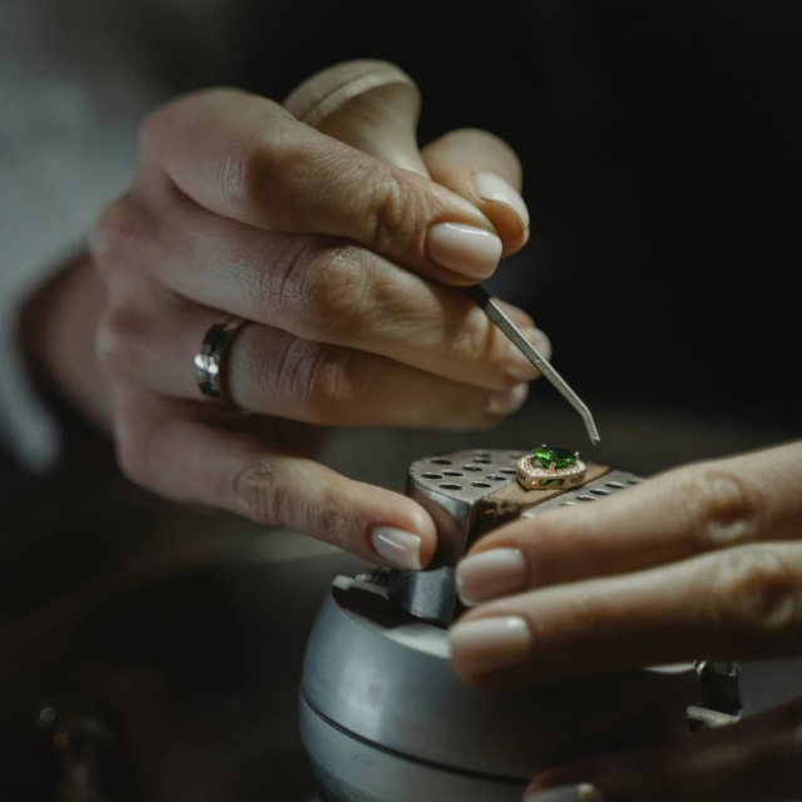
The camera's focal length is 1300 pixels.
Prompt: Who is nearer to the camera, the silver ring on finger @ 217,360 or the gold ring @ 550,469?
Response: the gold ring

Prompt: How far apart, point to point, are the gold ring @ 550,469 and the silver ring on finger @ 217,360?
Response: ~0.085m

